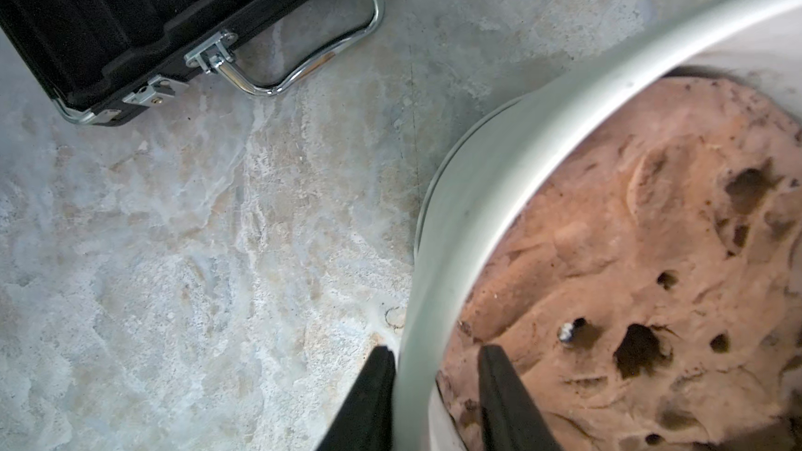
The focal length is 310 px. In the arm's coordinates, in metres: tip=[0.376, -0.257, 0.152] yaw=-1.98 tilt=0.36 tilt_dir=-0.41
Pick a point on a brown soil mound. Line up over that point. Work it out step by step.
Brown soil mound: at (671, 262)
Spot straight below the gripper: (438, 233)
Gap right in the image ≈ 0.084 m
Gap up in the image ≈ 0.021 m (measured parallel to the ground, though from here the point appears below the landing spot)
Image right, in the arm's axes = (cos(yaw), sin(yaw)) = (cos(-1.98), sin(-1.98)) = (-0.398, -0.917)
Image up, in the arm's axes = (-sin(yaw), cos(yaw)) = (0.917, -0.398)
Move = gap right × image right + gap up × image up = 0.084 × (-0.398, -0.917) + 0.021 × (0.917, -0.398) = (-0.014, -0.085) m
Goal = tip + move = (0.376, -0.257) + (-0.014, -0.085) = (0.362, -0.342) m
Length of the move = √((-0.014)² + (-0.085)²) = 0.086 m
Lined up already (within 0.02 m)? 0.086 ≥ 0.02, so no
